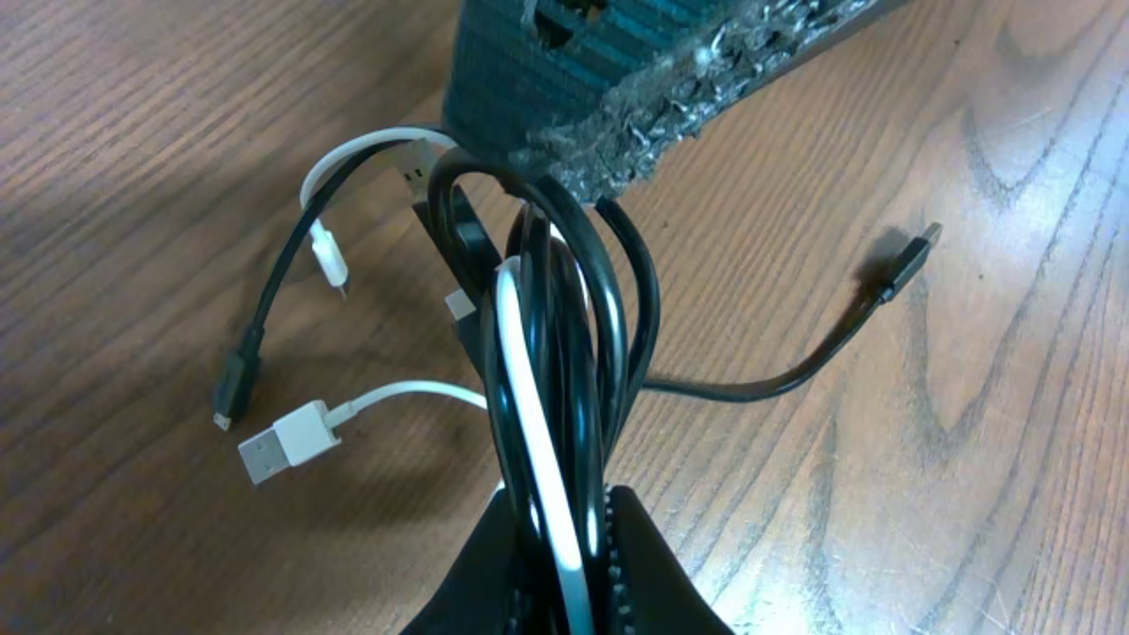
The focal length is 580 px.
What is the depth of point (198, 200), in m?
0.213
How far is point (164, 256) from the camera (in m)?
0.204
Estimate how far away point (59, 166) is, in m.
0.208
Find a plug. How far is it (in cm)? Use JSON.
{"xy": [300, 438], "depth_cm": 15.5}
